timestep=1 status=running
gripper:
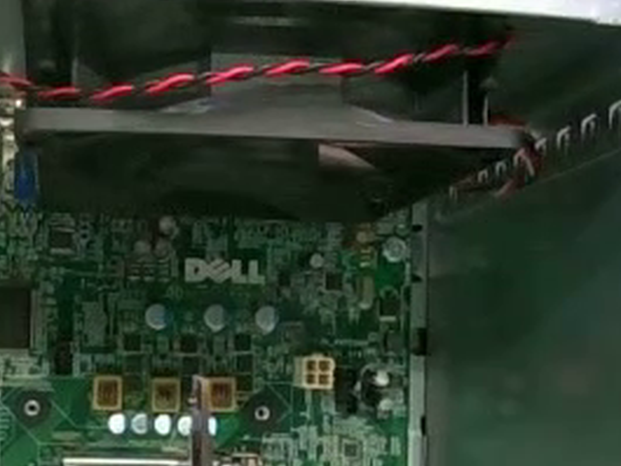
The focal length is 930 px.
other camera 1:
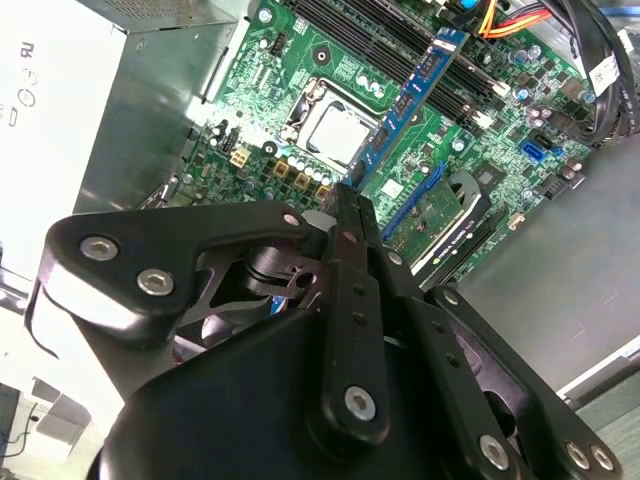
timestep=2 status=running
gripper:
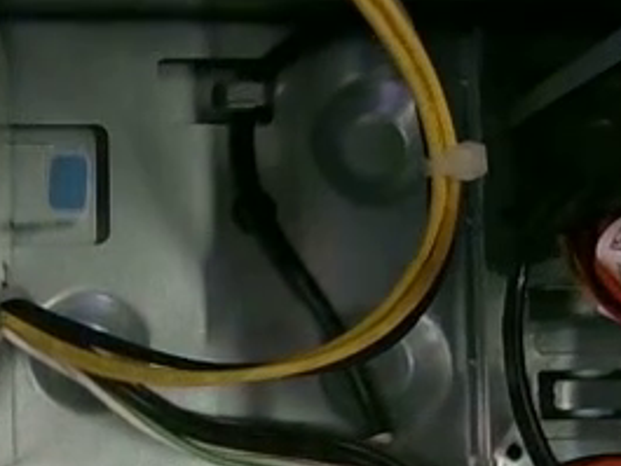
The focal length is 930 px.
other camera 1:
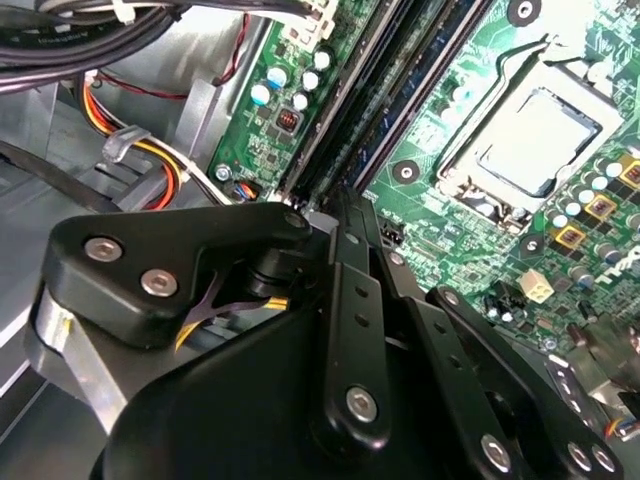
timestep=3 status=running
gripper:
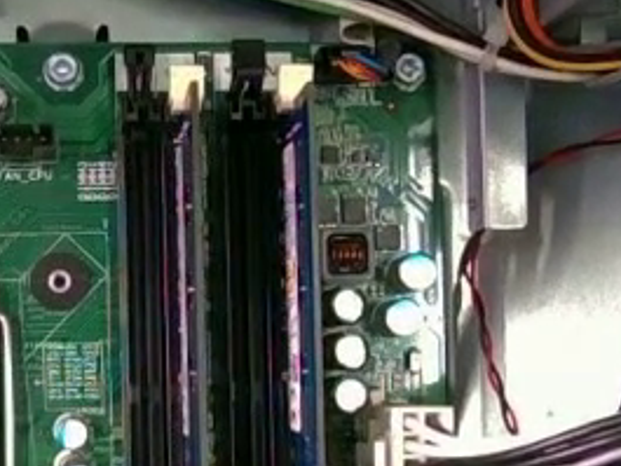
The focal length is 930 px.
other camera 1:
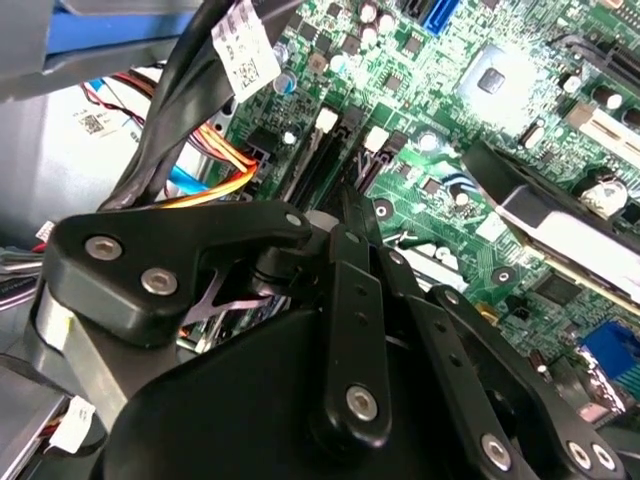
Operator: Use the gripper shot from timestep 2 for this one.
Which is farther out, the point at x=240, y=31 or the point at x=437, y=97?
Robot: The point at x=240, y=31
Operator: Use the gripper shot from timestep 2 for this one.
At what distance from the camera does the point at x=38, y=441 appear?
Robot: About 19.2 cm
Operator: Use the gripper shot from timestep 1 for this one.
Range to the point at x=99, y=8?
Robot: About 15.9 cm
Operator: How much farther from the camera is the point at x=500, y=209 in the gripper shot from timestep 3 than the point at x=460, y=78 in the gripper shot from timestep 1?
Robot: 3.3 cm
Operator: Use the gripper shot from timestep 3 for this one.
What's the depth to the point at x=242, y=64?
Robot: About 18.2 cm
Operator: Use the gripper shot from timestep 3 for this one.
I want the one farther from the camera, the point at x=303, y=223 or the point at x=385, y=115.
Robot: The point at x=385, y=115
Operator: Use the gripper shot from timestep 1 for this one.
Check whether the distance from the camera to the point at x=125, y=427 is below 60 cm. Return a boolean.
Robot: True
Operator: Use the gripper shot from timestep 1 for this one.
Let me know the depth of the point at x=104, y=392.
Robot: About 28.8 cm
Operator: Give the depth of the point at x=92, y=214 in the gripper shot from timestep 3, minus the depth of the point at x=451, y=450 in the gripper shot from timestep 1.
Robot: -11.6 cm
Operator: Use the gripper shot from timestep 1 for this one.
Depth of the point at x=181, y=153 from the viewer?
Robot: About 19.3 cm
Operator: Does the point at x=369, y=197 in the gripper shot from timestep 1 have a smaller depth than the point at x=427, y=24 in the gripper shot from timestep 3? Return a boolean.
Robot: False
